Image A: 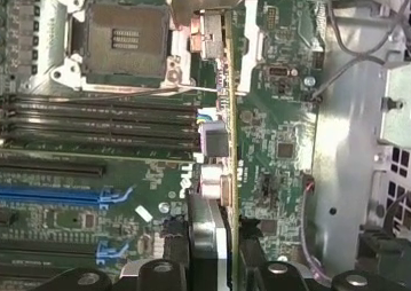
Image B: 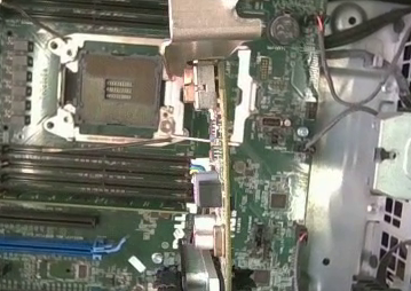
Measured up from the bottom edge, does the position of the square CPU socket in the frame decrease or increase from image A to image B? Decrease
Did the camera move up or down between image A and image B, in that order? Up
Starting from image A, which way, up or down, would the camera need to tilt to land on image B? Up
